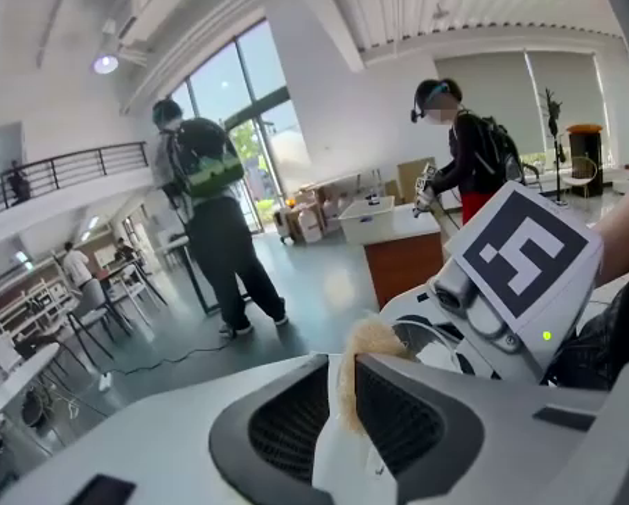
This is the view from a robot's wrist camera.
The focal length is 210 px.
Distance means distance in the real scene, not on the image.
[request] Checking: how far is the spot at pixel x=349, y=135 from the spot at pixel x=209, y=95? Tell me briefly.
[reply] ~3.65 metres
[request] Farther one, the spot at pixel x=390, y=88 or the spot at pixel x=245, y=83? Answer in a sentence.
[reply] My answer is the spot at pixel x=245, y=83.
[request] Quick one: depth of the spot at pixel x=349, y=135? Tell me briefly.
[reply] Depth: 3.20 metres.
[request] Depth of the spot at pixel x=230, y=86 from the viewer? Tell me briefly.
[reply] 3.83 metres from the camera.
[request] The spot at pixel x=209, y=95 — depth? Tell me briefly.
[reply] Roughly 4.06 metres.
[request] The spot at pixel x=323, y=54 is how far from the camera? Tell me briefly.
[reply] Depth: 2.73 metres.
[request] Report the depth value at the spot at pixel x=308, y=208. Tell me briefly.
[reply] Roughly 3.15 metres.
